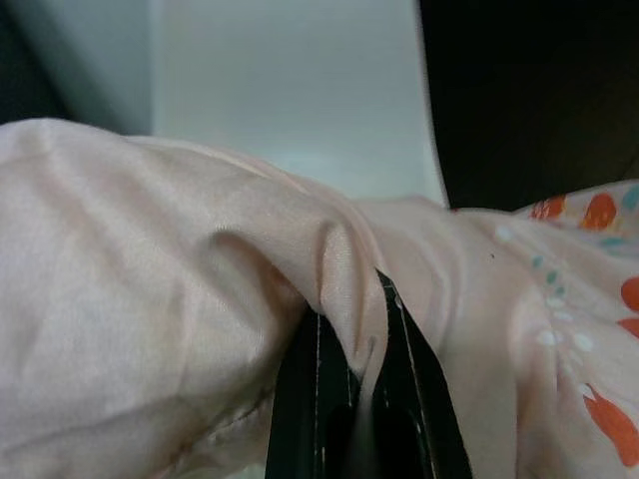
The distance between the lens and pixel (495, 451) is 0.10m.
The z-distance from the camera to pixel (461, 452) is 0.07m.
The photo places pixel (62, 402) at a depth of 0.07m.
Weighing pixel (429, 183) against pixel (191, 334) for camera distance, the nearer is pixel (191, 334).
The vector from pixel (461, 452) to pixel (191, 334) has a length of 0.05m.
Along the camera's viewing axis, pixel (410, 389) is 0.07m out.
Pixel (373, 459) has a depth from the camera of 0.07m.
